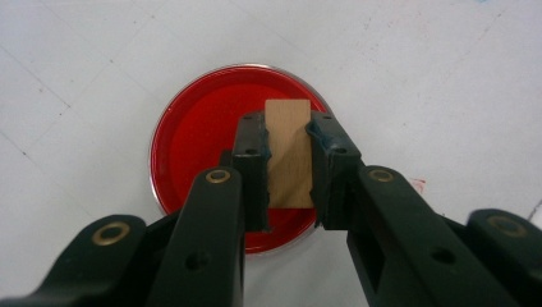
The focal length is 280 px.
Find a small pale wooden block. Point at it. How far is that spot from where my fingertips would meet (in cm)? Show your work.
Where the fingertips would meet: at (283, 141), depth ≈ 10.8 cm
Small pale wooden block: at (286, 111), depth ≈ 9.9 cm
Forward = object depth − fingertip depth = 9.9 − 10.8 = -0.9 cm
Right of the fingertips ≈ 0.1 cm
Down from the fingertips ≈ -1.0 cm
Distance = √(forward² + right² + down²) = √((-0.9)² + 0.1² + (-1.0)²) = 1.3 cm
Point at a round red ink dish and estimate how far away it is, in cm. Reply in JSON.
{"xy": [228, 92], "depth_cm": 11.7}
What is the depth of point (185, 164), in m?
0.11
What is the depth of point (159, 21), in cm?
13.8
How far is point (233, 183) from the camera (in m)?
0.07
